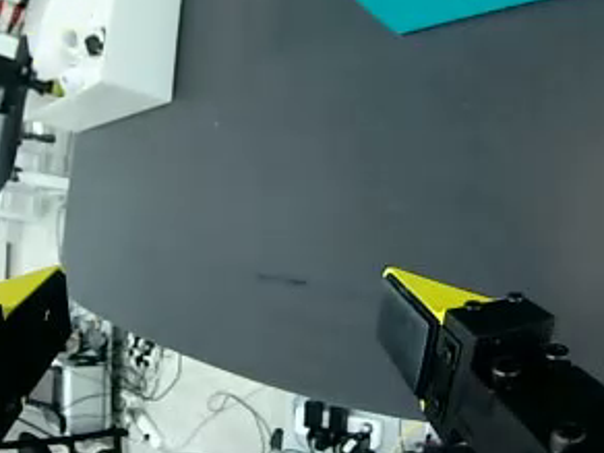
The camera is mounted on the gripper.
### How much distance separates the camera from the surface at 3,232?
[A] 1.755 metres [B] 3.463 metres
[B] 3.463 metres

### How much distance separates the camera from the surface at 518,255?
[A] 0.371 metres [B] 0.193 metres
[A] 0.371 metres

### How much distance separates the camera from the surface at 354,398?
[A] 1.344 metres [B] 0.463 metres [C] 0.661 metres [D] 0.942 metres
[B] 0.463 metres

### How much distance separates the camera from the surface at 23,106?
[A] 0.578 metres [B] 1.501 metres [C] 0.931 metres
[B] 1.501 metres

